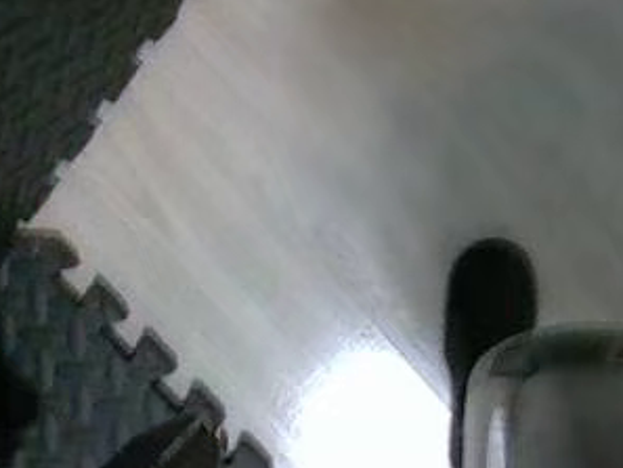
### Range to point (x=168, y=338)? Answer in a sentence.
The distance from the camera to point (x=168, y=338) comes out to 59.7 centimetres.

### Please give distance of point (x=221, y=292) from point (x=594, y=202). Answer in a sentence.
Point (x=594, y=202) lies at a distance from point (x=221, y=292) of about 26.2 centimetres.

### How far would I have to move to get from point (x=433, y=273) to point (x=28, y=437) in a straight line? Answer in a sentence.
The real-world distance between point (x=433, y=273) and point (x=28, y=437) is approximately 29.4 centimetres.

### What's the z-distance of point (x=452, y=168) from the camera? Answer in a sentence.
Point (x=452, y=168) sits 58.0 centimetres from the camera.

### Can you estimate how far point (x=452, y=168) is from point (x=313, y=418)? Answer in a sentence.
Point (x=313, y=418) and point (x=452, y=168) are 19.9 centimetres apart.

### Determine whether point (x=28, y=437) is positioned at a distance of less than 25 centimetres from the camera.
nope

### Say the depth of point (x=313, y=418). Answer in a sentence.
Measured from the camera, point (x=313, y=418) is 59.6 centimetres away.

